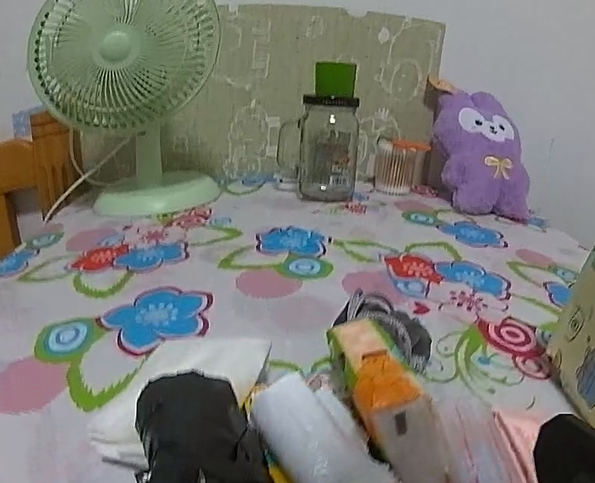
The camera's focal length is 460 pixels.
how much further is the green fan at <122, 76> than the spot at pixel <126, 283> from the cam The front-to-back separation from the spot at pixel <126, 283> back to the green fan at <122, 76> is 8.2 cm.
How far does the white bag roll at <332, 452> lie from the point of view of this shot? The distance between the lens and the white bag roll at <332, 452> is 15.3 cm.
I need to know which is nearer the camera, the white folded cloth at <226, 358> or the purple plush at <482, 151>. Weighing the white folded cloth at <226, 358> against the purple plush at <482, 151> for camera distance, the nearer is the white folded cloth.
How far back from the lens is the small swab pot at <397, 168>? The estimated depth of the small swab pot at <397, 168> from the camera is 66.6 cm.
please estimate depth for the floral tablecloth at <159, 318> In camera coordinates, the floral tablecloth at <159, 318> has a depth of 31.9 cm.
Distance of the spot at pixel <132, 45> from the lens? Seen from the camera, the spot at pixel <132, 45> lies at a depth of 44.4 cm.
what is distance between the purple plush at <482, 151> and the white folded cloth at <226, 358> The estimated distance from the white folded cloth at <226, 358> to the purple plush at <482, 151> is 52.3 cm.
Out of the spot at pixel <304, 362> and the spot at pixel <119, 72>, which is closer in? Between the spot at pixel <304, 362> and the spot at pixel <119, 72>, the one that comes first in depth is the spot at pixel <304, 362>.
